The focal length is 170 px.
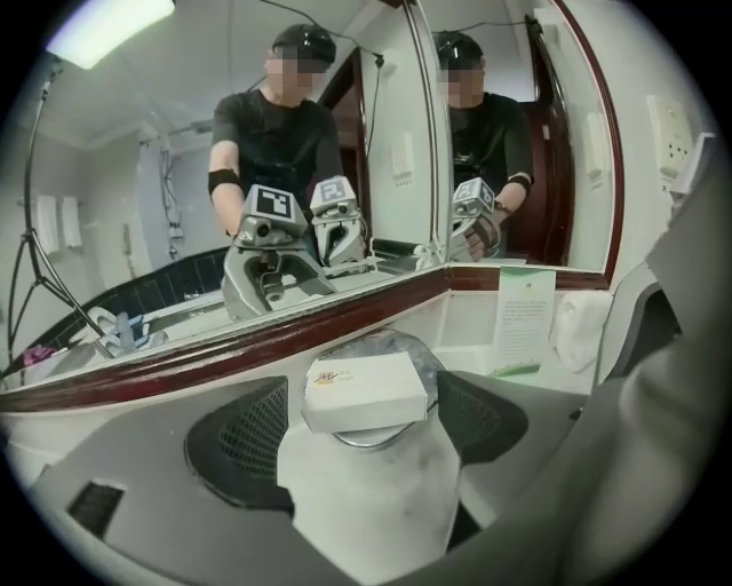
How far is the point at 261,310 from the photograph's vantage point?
154 millimetres

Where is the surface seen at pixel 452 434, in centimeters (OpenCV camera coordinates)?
(4.5, 7.2, 6.5)

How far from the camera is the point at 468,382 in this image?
0.063 meters

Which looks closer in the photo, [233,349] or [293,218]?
[233,349]

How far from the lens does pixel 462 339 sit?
24.2 centimetres

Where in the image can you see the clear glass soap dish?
(426, 358)

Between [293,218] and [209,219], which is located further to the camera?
[209,219]

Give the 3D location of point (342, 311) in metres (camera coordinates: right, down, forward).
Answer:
(-0.018, 0.018, 0.147)

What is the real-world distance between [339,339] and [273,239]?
0.162 meters

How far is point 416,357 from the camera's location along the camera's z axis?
0.146 metres

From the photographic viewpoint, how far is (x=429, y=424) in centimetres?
15.6

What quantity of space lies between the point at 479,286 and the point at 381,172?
656 mm

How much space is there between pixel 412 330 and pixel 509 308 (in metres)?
0.129

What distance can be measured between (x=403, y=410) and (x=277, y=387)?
0.224 feet

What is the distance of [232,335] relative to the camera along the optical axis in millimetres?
108

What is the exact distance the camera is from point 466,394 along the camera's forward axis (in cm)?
5.9

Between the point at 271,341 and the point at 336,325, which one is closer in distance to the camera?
the point at 271,341

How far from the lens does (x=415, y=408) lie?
91 mm
